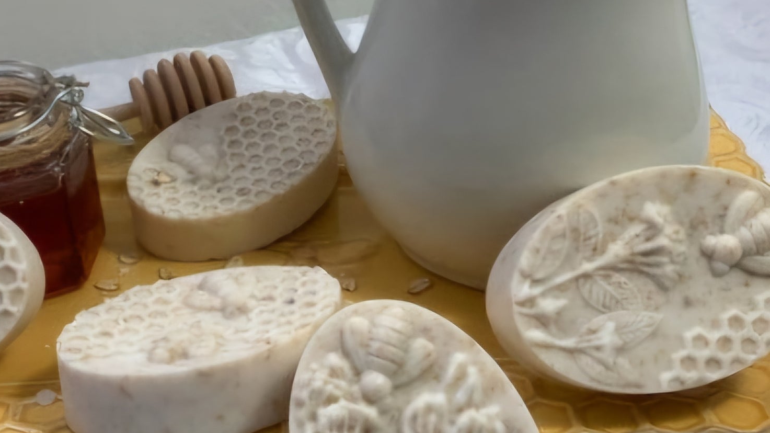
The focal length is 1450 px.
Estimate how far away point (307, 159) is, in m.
0.455
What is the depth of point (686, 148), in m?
0.388
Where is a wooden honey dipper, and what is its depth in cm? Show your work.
Pixel: (176, 90)
Edges: (110, 115), (229, 68)
Size in the image = √((229 − 110)² + (115 − 68)²) = 128 px
Actual size ≈ 4.4 cm
Depth = focal length × actual size ÷ size in the image = 1450 × 4.4 ÷ 128 = 49.8 cm
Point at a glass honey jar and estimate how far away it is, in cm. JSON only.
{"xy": [13, 154], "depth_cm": 42.1}
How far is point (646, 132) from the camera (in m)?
0.378
